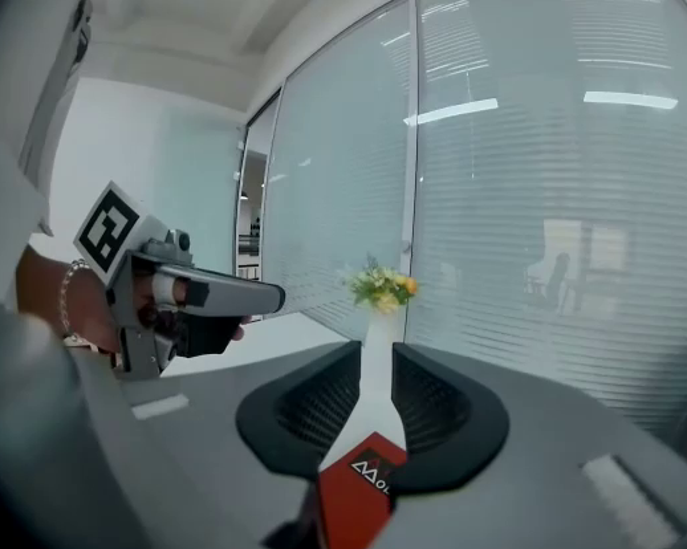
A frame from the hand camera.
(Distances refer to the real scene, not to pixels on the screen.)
| the spot at x=447, y=222 to the spot at x=281, y=177 dist | 100.8 cm |
| d(the spot at x=313, y=76, the spot at x=460, y=199) | 117.8 cm |
| the spot at x=382, y=272 depth estimate | 42.7 cm |
